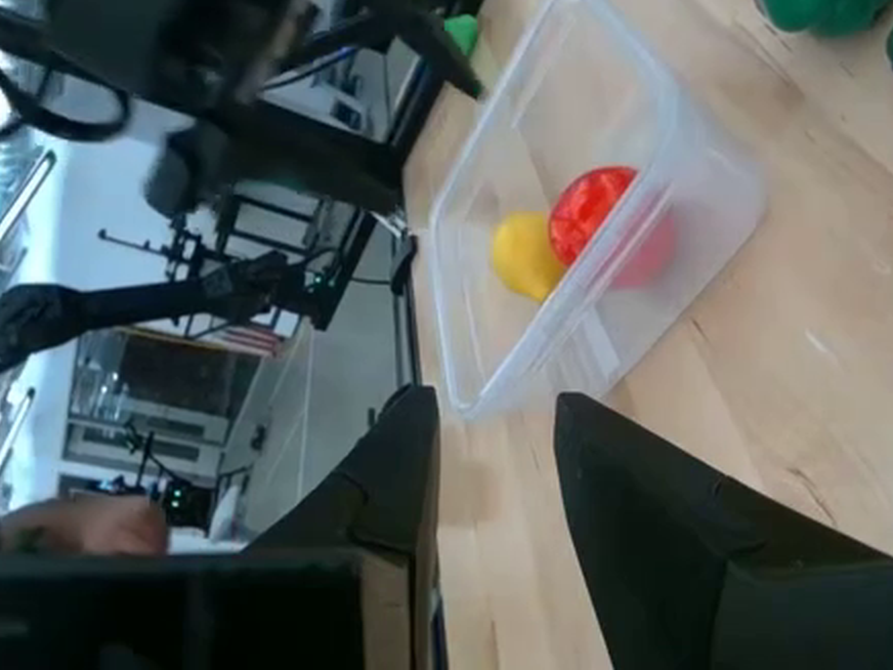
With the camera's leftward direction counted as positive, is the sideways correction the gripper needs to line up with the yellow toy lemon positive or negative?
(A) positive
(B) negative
(B) negative
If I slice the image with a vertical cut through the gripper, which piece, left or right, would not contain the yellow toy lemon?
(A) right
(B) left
(B) left
